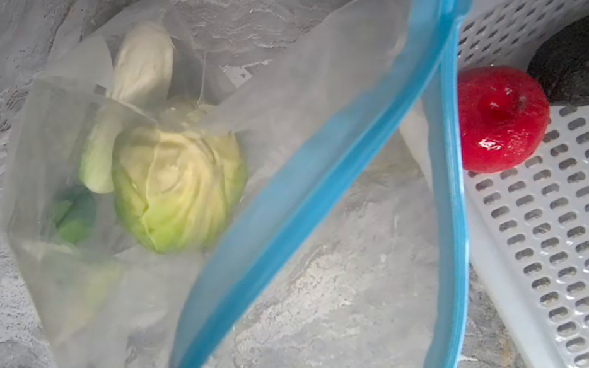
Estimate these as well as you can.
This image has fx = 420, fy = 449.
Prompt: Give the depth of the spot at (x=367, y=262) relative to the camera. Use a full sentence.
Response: The distance from the camera to the spot at (x=367, y=262) is 13.2 inches.

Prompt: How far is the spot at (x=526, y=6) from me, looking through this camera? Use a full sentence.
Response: From where the picture was taken, the spot at (x=526, y=6) is about 10.4 inches away.

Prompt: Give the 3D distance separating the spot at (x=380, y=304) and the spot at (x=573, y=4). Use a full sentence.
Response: The spot at (x=573, y=4) lies at a distance from the spot at (x=380, y=304) of about 8.1 inches.

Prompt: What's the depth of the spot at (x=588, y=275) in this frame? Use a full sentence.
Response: The z-distance from the camera to the spot at (x=588, y=275) is 13.0 inches.

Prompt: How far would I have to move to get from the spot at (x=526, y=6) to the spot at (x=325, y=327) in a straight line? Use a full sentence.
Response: The Euclidean distance from the spot at (x=526, y=6) to the spot at (x=325, y=327) measures 8.8 inches.

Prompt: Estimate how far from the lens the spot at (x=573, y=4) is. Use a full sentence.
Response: The distance between the lens and the spot at (x=573, y=4) is 11.6 inches.

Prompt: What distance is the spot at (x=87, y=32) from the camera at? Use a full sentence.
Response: The estimated depth of the spot at (x=87, y=32) from the camera is 13.3 inches.

